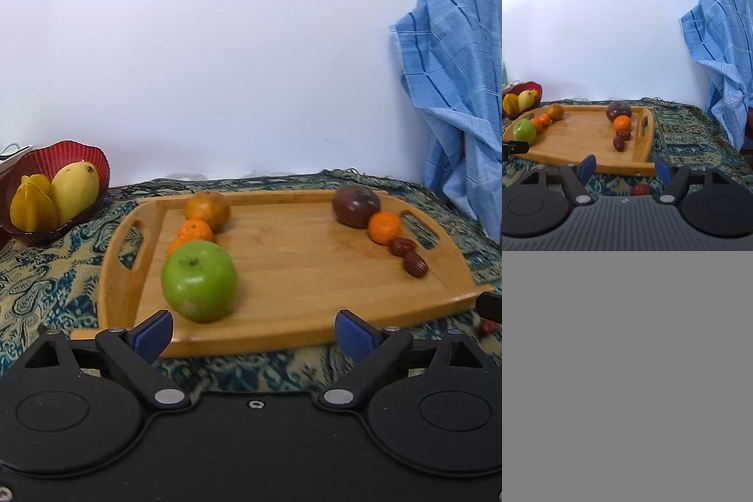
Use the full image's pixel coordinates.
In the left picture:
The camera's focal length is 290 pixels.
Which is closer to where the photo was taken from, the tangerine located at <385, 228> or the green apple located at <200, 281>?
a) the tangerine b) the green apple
b) the green apple
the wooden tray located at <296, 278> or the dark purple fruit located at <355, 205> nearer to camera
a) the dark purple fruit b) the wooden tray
b) the wooden tray
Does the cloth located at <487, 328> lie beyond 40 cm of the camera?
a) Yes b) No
b) No
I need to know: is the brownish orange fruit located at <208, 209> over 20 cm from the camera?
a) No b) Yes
b) Yes
